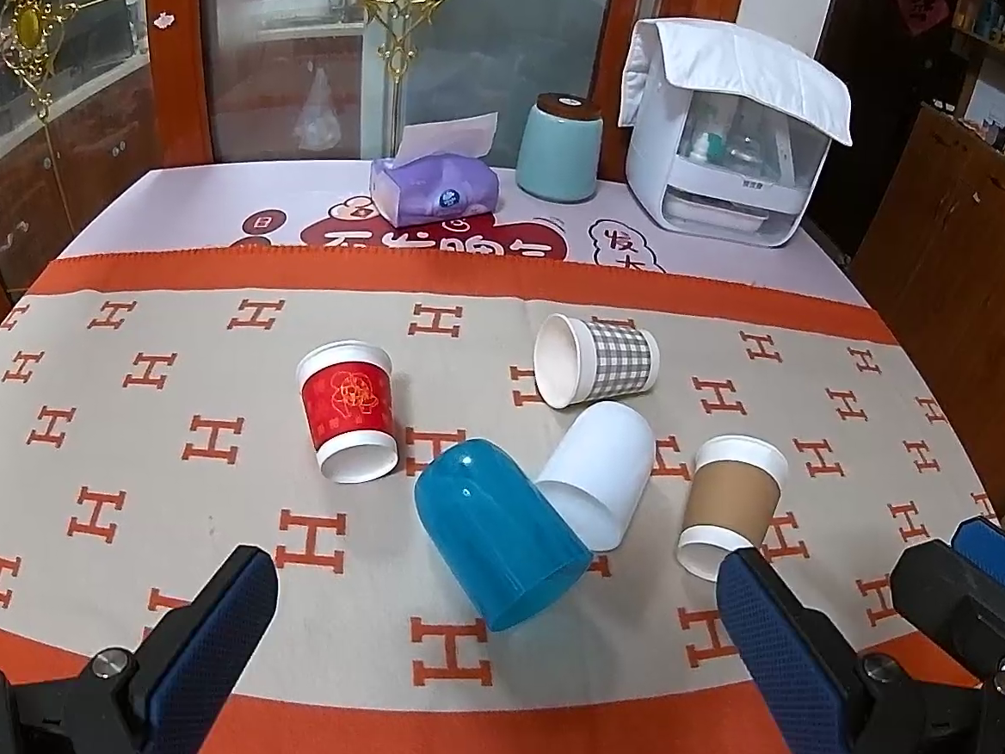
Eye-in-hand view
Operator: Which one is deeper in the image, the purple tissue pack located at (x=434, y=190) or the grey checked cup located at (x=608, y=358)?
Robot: purple tissue pack
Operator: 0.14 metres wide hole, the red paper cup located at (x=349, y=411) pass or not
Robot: yep
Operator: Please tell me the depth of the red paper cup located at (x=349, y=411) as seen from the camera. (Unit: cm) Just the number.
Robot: 33.3
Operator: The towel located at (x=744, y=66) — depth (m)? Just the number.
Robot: 0.494
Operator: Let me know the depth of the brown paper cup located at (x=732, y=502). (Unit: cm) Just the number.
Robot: 31.8
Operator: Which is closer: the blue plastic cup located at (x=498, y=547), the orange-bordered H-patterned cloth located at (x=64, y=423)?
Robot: blue plastic cup
